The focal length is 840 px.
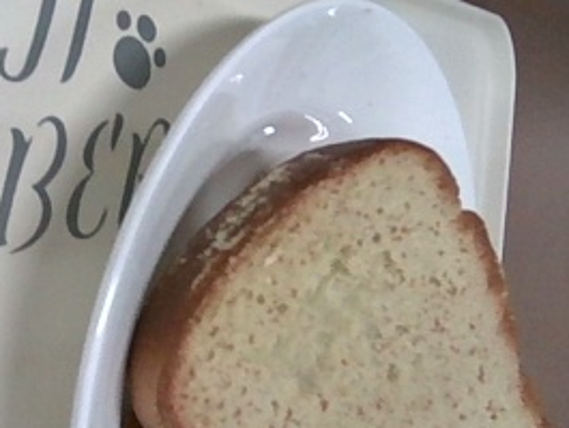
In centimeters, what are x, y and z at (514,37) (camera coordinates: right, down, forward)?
(12.1, -9.3, 46.6)

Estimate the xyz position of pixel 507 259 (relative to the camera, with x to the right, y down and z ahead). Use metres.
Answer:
(0.127, 0.027, 0.500)

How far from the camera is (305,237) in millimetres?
195

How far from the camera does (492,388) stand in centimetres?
24.2

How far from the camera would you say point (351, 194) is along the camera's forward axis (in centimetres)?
20.3

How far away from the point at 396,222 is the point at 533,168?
0.333m

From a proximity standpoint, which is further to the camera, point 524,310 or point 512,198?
point 524,310

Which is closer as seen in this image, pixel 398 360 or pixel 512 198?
pixel 398 360

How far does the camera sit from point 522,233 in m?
0.521

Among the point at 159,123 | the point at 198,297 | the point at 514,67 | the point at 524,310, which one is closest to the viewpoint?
the point at 198,297

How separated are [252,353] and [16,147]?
7.2 cm

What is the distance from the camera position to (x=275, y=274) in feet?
0.625

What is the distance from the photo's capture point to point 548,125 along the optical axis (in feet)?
1.772

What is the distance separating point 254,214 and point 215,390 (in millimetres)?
41

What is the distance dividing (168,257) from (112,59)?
52 mm

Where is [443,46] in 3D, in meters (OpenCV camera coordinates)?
(0.068, -0.072, 0.377)

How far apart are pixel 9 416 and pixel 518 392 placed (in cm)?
14.5

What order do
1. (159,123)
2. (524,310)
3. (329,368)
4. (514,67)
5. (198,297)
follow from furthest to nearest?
(524,310), (514,67), (159,123), (329,368), (198,297)

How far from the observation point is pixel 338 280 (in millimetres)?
203

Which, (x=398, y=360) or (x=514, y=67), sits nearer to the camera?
(x=398, y=360)

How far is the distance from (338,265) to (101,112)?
7.0 cm

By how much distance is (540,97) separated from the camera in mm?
520

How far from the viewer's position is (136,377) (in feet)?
0.599
